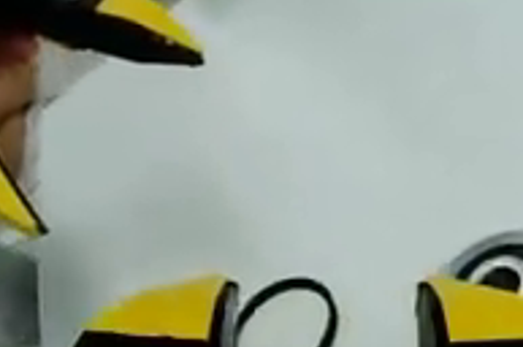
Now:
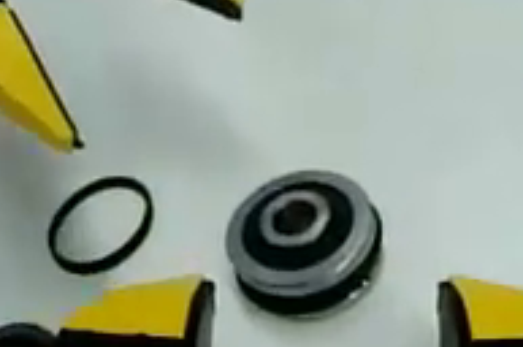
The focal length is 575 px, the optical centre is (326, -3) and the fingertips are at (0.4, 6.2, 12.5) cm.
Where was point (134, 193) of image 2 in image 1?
[312, 293]
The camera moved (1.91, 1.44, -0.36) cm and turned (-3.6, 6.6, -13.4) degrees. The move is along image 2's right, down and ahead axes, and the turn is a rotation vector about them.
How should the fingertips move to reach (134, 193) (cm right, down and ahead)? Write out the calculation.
Same point in image 1: (312, 293)
Lens distortion: too large to triangulate
Estimated depth ≈ 19.7 cm
Right of the camera ≈ -7.2 cm
Down from the camera ≈ 7.3 cm
Offset = (right, down, depth) - fingertips = (-7.2, 7.3, 19.7) - (0.4, 6.2, 12.5) = (-7.6, 1.1, 7.2) cm
Would the fingertips close on that exact spot? no
